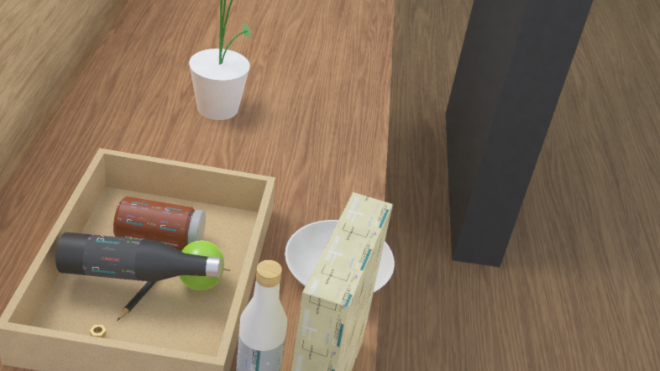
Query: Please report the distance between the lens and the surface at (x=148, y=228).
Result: About 4.1 feet
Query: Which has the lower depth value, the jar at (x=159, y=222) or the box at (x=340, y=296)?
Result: The box
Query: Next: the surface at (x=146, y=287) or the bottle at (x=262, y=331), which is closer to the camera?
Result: The bottle at (x=262, y=331)
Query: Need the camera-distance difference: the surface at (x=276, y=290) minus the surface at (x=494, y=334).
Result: About -3.7 feet
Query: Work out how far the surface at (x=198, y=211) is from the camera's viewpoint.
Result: About 4.2 feet
